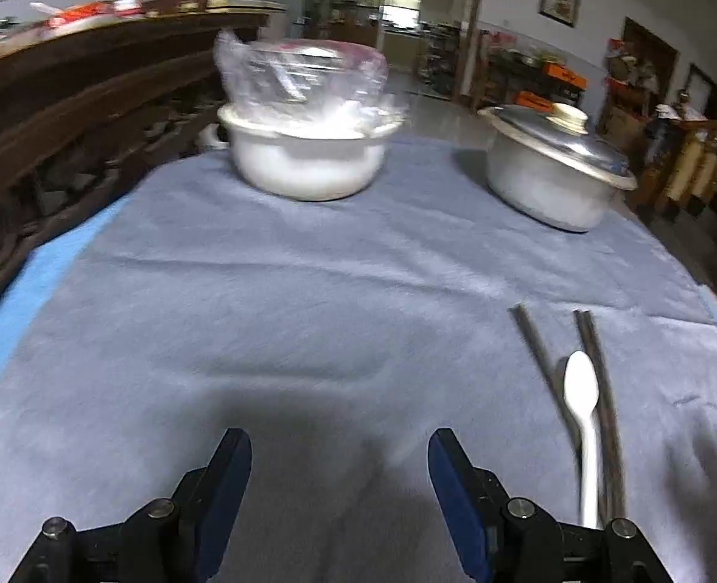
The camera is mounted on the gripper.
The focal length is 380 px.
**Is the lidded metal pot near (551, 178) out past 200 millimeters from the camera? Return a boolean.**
True

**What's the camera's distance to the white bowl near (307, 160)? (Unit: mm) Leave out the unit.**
319

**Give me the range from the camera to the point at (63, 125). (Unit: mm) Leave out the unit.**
244

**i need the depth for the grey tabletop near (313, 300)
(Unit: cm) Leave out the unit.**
25.6

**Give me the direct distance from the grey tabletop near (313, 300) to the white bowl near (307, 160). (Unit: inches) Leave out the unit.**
5.5

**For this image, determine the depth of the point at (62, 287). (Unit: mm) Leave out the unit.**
229

